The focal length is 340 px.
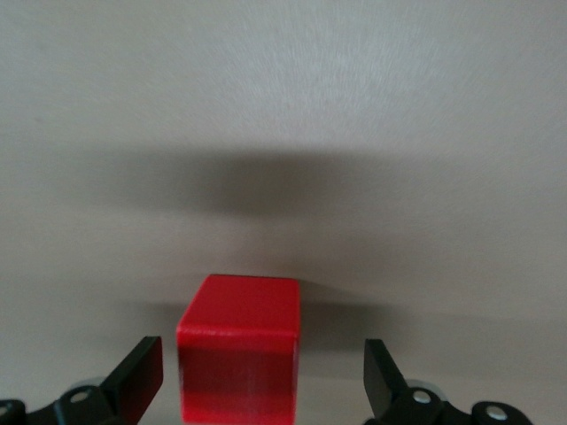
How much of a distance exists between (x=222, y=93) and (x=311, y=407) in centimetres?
17.5

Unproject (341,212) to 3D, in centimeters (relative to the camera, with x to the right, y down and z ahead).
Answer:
(2.6, -0.2, 16.4)

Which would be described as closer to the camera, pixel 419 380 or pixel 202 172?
pixel 202 172

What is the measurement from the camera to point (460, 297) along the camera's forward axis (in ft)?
0.57

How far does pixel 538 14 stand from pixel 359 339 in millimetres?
167

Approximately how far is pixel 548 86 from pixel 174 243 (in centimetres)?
18.5

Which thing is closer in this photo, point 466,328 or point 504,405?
point 504,405

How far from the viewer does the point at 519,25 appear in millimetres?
141

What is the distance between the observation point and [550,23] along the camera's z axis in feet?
0.46

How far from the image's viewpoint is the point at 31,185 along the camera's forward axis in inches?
6.54

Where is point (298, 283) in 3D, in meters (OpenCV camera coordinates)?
(0.006, 0.034, 0.171)

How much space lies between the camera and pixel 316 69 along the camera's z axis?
14.8 centimetres

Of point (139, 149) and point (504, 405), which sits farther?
point (139, 149)

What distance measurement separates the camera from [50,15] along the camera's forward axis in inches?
5.75

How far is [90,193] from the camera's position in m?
0.17

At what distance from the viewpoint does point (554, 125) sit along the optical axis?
5.94 inches

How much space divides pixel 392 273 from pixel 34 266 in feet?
0.61

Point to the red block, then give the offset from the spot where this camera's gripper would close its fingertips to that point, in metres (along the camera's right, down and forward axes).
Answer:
[239, 347], offset (-0.008, -0.012, -0.033)
